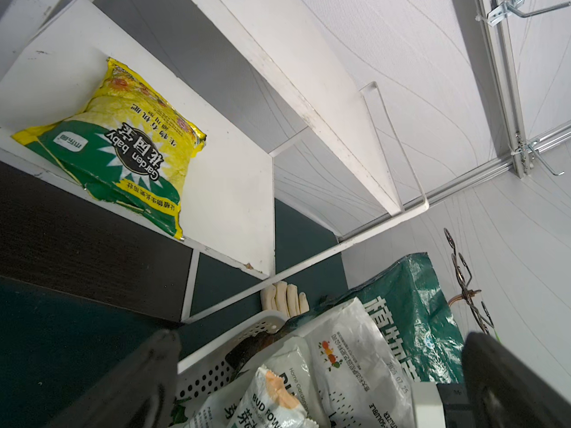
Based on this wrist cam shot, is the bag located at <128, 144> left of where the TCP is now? Yep.
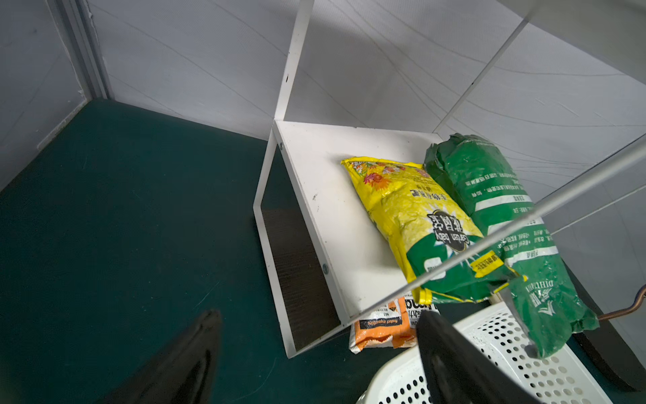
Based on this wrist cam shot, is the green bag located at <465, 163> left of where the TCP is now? Nope.
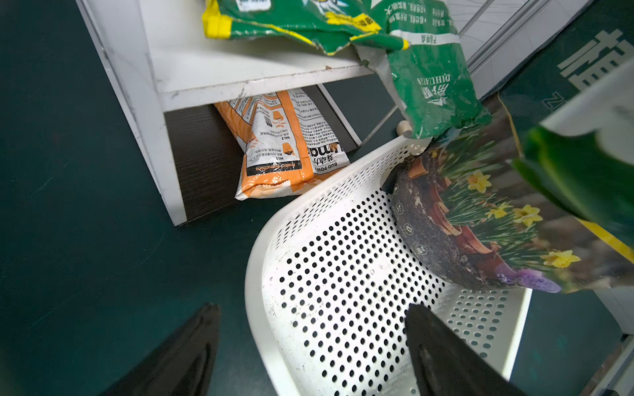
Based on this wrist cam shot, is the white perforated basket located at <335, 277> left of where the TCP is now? Nope.
